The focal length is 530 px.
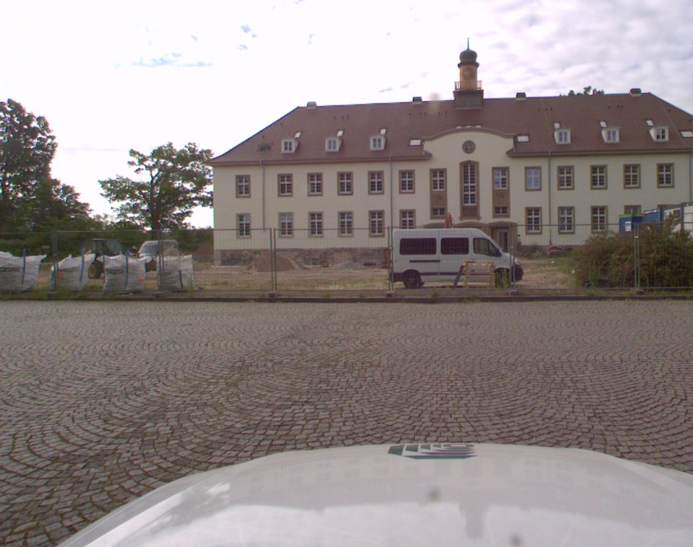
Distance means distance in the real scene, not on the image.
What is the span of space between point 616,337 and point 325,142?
46189 millimetres

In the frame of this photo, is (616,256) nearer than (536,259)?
Yes

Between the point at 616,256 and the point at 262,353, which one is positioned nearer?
the point at 262,353

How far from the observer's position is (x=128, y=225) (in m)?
79.4

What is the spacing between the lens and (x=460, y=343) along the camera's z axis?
7741 mm

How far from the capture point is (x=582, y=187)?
148 feet

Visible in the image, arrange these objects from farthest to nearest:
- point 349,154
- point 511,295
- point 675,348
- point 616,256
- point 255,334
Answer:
point 349,154 > point 616,256 > point 511,295 > point 255,334 > point 675,348

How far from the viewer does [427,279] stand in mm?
20696

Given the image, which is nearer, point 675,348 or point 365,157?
point 675,348

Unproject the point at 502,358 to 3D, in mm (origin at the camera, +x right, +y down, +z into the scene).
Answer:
(2114, 1122, 6843)

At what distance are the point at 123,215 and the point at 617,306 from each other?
255 feet

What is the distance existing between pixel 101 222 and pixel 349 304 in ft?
242

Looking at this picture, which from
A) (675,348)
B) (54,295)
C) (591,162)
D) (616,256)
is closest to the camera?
(675,348)

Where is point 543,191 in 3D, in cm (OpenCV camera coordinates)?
(1827, -739, 4587)

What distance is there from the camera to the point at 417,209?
48.9 m

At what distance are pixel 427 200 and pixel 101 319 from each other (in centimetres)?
3921

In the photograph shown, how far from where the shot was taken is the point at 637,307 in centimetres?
1102

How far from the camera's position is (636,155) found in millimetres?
43586

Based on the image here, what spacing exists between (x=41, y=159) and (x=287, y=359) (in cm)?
8716

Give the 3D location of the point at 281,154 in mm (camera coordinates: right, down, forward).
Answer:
(-5942, -11556, 52422)

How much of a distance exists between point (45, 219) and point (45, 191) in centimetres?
364

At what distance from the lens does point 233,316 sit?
1210cm

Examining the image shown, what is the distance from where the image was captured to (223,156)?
53819mm
